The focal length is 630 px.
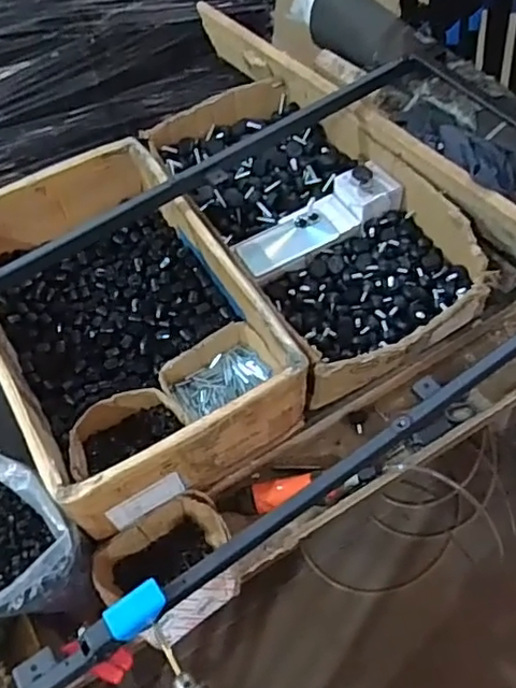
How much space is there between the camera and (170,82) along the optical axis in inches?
67.16

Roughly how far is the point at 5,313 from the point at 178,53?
100.7 cm

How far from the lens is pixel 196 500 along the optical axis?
2.797 ft

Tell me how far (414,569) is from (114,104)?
4.549 ft

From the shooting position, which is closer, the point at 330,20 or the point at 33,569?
the point at 33,569

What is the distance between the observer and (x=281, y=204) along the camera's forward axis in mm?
1107

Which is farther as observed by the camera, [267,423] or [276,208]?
[276,208]

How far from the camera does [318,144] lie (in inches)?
43.84

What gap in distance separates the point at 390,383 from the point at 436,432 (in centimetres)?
9.9

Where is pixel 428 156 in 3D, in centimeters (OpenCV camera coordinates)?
(26.4, -29.1, 97.5)

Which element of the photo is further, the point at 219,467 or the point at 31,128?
the point at 31,128

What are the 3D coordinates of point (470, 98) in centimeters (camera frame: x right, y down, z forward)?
(33.8, -39.2, 100.4)

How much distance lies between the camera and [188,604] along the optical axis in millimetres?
763

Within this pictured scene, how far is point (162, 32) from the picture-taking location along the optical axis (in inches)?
63.00

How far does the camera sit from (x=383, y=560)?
147.9cm

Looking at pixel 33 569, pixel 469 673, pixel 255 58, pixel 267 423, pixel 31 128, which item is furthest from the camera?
pixel 31 128

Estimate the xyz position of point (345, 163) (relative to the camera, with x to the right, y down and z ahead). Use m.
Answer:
(0.153, -0.314, 1.095)

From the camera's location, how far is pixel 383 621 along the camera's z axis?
1421 millimetres

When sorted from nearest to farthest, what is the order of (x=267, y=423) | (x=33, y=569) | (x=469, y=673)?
(x=33, y=569)
(x=267, y=423)
(x=469, y=673)

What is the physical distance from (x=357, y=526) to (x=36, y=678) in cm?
106.0

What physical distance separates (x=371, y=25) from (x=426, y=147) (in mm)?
344

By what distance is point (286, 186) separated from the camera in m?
1.098

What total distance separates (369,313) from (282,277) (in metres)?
0.147
